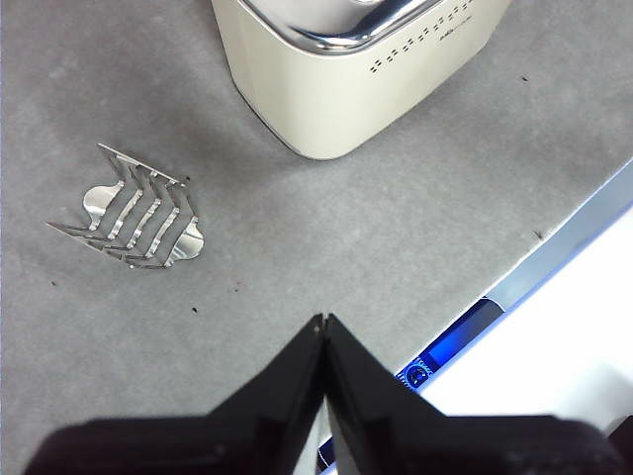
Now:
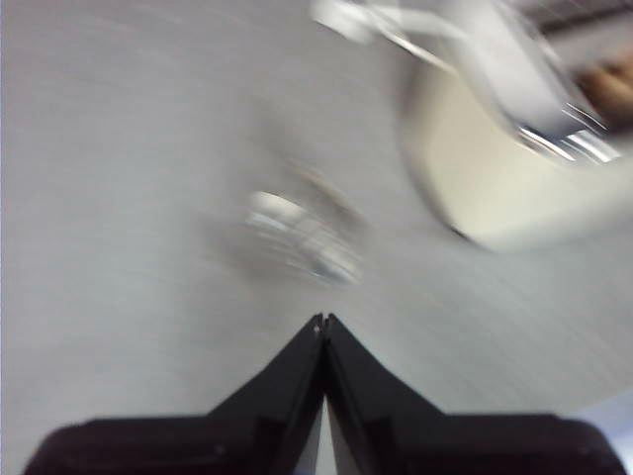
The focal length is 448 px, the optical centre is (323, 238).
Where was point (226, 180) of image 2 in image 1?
[10, 187]
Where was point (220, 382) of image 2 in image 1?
[88, 413]
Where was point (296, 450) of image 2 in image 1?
on the gripper
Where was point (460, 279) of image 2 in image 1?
[308, 204]
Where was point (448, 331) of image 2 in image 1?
[311, 262]
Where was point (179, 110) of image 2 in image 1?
out of view
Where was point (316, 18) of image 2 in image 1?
out of view
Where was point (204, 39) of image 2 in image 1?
out of view
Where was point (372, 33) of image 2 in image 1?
out of view
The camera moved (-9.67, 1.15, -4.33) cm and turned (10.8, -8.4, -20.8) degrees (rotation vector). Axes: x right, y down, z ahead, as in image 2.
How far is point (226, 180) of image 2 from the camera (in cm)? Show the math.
Match in image 1: (10, 187)
Lens distortion: small
Corrected for the turn = (10, 187) rotated by (-10.8, 8.4, 20.8) degrees = (123, 185)
Parallax in x = 123 − 226 = -103 px
Pixels from centre = 123 − 323 = -200 px
Depth = (focal length × move right − pixels from centre × move ahead) / parallax = (448 × (-9.67) − (-200) × (-4.33)) / (-103) = (-4332.16 − 866) / (-103) = -5198.16 / (-103) = 50.5 cm
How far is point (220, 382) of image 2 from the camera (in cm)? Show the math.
Match in image 1: (88, 413)
Lens distortion: small
Corrected for the turn = (88, 413) rotated by (-10.8, 8.4, 20.8) degrees = (91, 412)
Parallax in x = 91 − 220 = -129 px
Pixels from centre = 91 − 323 = -232 px
Depth = (focal length × move right − pixels from centre × move ahead) / parallax = (448 × (-9.67) − (-232) × (-4.33)) / (-129) = (-4332.16 − 1004.56) / (-129) = -5336.72 / (-129) = 41.4 cm
